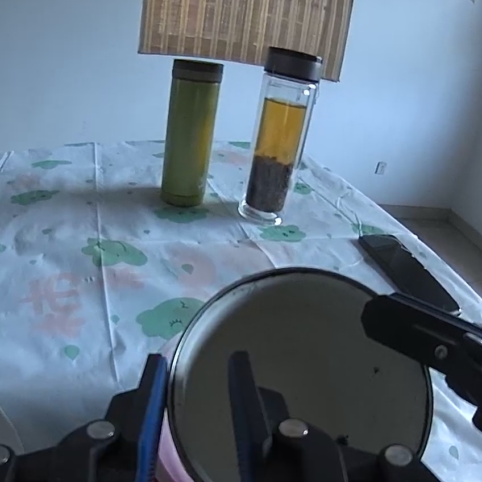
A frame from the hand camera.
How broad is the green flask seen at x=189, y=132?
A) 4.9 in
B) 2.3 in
B
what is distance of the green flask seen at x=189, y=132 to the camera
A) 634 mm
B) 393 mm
B
